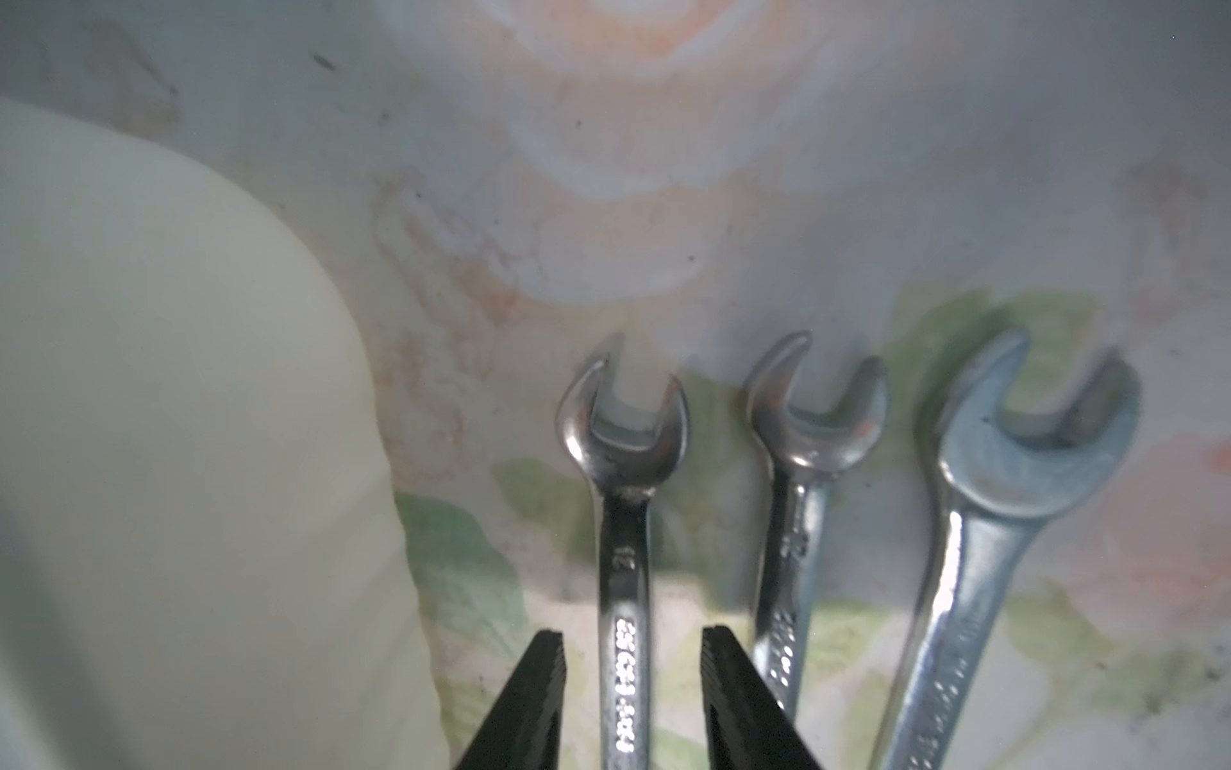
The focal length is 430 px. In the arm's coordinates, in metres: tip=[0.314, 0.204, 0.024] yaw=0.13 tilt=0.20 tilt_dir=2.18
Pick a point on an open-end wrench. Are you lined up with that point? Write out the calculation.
Open-end wrench: at (623, 534)
Going straight down, the gripper lands at: (626, 609)
Gap right in the picture ≈ 0.000 m
Gap up in the picture ≈ 0.020 m
Picture right, in the arm's axes = (cos(yaw), sin(yaw)) = (cos(0.13), sin(0.13)) = (0.992, 0.130)
Picture up, in the arm's axes = (-sin(yaw), cos(yaw)) = (-0.130, 0.992)
Move = gap right × picture right + gap up × picture up = 0.000 × (0.992, 0.130) + 0.020 × (-0.130, 0.992) = (-0.003, 0.020) m
New position = tip + move = (0.314, 0.204) + (-0.003, 0.020) = (0.311, 0.224) m
Distance to move = √((-0.003)² + 0.020²) = 0.02022 m
Lined up (within 0.02 m)? 0.02022 ≥ 0.02, so no
